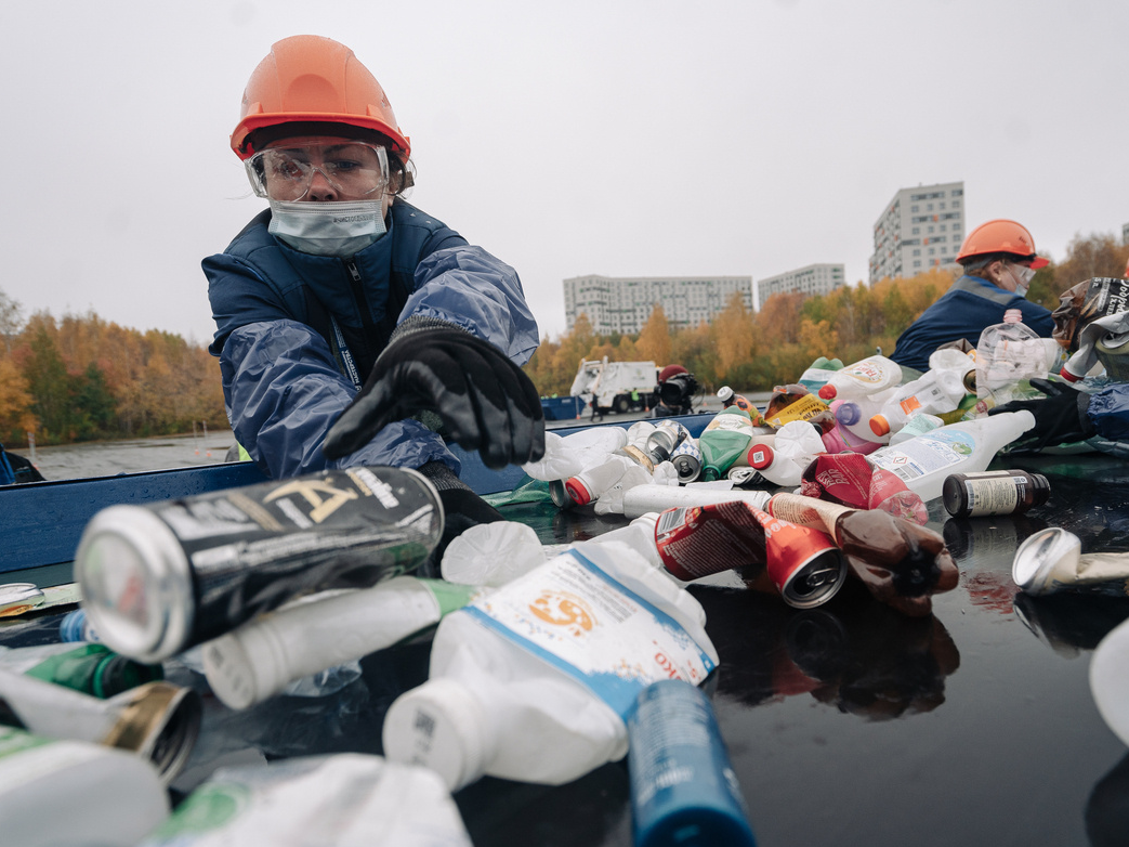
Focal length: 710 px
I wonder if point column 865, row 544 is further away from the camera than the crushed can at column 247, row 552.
yes
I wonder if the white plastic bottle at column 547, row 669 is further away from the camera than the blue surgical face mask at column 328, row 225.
no
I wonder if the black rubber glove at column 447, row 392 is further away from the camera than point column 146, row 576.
yes
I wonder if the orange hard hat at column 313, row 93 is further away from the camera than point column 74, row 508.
no
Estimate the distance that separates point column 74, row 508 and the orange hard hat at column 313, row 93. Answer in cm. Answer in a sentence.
The 3D distance between point column 74, row 508 and the orange hard hat at column 313, row 93 comes to 64.8cm.
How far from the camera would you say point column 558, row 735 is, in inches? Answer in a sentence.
Looking through the camera, point column 558, row 735 is about 14.1in away.
